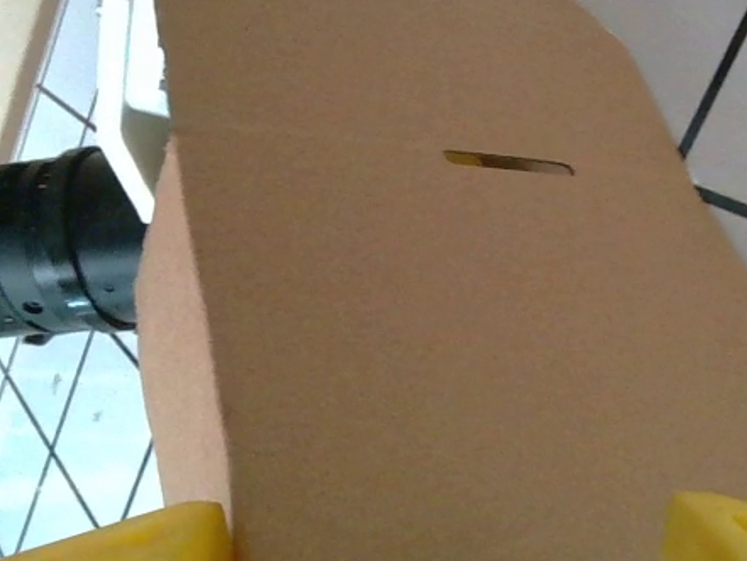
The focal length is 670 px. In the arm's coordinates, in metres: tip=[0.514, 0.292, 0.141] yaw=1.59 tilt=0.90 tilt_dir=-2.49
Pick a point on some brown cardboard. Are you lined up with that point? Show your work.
Brown cardboard: at (446, 380)
Spot straight below the gripper: (552, 509)
Error right in the image ≈ -0.016 m
Error up in the image ≈ 0.023 m
Image right, in the arm's axes = (cos(yaw), sin(yaw)) = (cos(1.59), sin(1.59)) = (-0.019, 1.000)
Image up, in the arm's axes = (-sin(yaw), cos(yaw)) = (-1.000, -0.019)
Move = error right × image right + error up × image up = -0.016 × (-0.019, 1.000) + 0.023 × (-1.000, -0.019) = (-0.023, -0.016) m
New position = tip + move = (0.514, 0.292) + (-0.023, -0.016) = (0.491, 0.276) m
Distance to move = √((-0.023)² + (-0.016)²) = 0.028 m
Lined up (within 0.02 m)? 0.028 ≥ 0.02, so no
